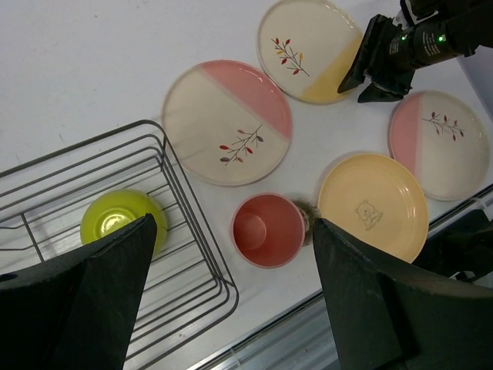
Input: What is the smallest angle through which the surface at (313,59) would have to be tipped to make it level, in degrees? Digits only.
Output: 1
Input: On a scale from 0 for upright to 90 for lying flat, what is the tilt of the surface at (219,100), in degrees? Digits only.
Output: 90
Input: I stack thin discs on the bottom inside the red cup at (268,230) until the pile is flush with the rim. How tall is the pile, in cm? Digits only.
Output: 11.7
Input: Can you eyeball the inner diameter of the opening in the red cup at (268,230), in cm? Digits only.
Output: 7.8
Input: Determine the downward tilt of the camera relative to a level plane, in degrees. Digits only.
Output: 76
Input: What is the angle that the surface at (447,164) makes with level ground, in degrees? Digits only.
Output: 1
